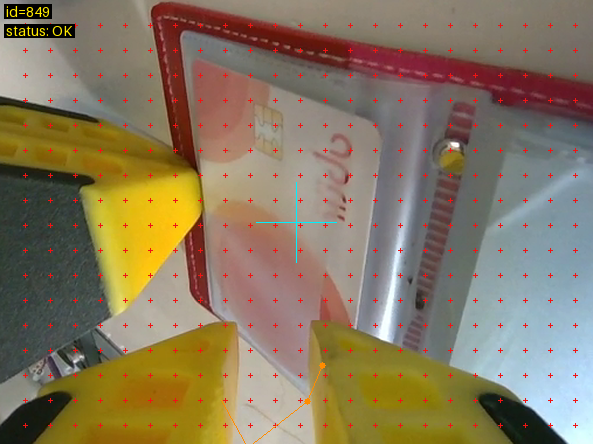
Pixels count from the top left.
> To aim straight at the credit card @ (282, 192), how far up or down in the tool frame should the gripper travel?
up: 2.2 cm
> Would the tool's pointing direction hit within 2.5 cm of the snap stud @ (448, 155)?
no
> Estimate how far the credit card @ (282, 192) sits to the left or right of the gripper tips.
right: 0.2 cm
